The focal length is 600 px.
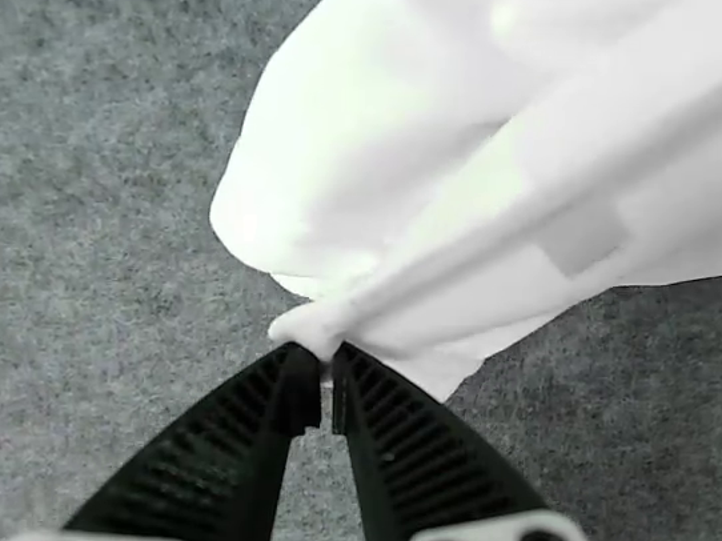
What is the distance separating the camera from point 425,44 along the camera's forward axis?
0.139m

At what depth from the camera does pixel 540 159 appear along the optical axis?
141mm

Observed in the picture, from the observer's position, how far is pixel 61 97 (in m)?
0.150

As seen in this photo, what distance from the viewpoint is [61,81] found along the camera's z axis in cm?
14.9

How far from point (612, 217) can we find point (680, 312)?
4.5 centimetres

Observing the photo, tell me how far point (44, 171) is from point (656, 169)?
152 millimetres

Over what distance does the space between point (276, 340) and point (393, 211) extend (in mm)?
43

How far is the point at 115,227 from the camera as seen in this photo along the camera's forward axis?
16.1cm

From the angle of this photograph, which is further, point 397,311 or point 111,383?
point 111,383

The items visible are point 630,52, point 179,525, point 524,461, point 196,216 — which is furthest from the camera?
point 524,461

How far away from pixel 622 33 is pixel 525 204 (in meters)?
0.043

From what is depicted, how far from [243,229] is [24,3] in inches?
2.94

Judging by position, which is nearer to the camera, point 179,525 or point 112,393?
point 179,525

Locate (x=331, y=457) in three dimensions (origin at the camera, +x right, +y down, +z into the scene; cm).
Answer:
(-0.9, 5.7, 18.5)

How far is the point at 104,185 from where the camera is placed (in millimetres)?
157

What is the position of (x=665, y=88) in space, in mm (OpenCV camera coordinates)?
(68, -41, 136)

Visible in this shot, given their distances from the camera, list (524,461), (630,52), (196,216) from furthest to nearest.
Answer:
1. (524,461)
2. (196,216)
3. (630,52)

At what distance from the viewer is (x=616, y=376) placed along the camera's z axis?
0.585 ft

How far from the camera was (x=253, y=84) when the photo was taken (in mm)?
149

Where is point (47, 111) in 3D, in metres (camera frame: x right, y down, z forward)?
(-0.079, -0.040, 0.151)

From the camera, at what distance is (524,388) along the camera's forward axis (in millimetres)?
179

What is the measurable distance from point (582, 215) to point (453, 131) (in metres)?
0.037
